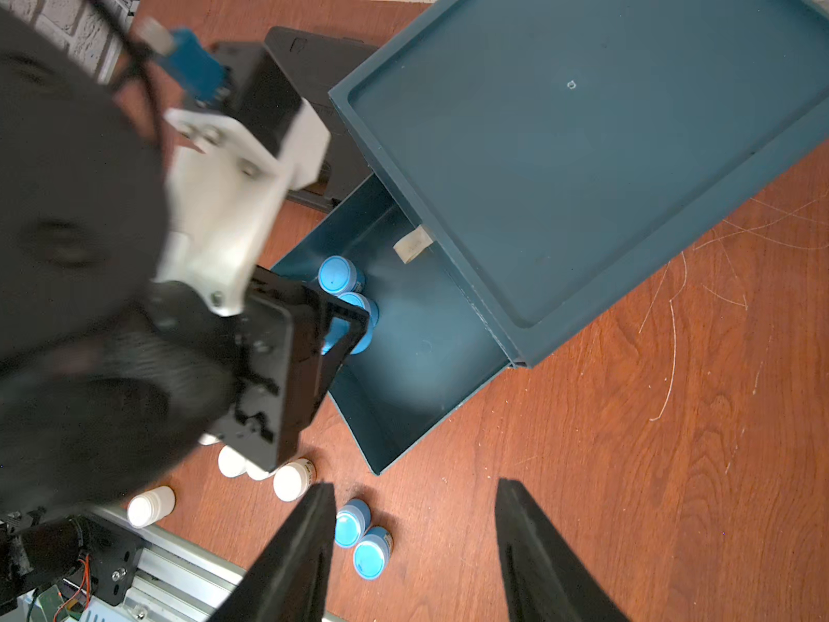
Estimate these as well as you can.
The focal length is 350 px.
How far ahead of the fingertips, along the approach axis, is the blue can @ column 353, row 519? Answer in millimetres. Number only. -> 163
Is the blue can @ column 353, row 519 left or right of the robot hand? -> left
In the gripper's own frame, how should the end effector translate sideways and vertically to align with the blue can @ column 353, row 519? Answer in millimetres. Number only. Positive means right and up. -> (-70, -249)
